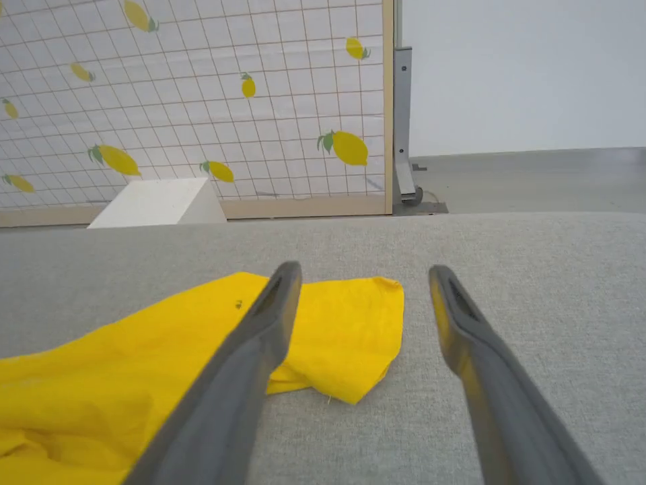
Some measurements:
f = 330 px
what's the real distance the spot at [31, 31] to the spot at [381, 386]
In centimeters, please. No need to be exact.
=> roughly 95 cm
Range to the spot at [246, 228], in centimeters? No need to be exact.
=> It's 36 cm away.
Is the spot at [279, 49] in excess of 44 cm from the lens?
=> yep
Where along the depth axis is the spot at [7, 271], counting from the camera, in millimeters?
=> 343 mm, roughly.
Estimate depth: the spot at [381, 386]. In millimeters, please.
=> That's 200 mm.
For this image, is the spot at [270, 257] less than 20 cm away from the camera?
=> nope
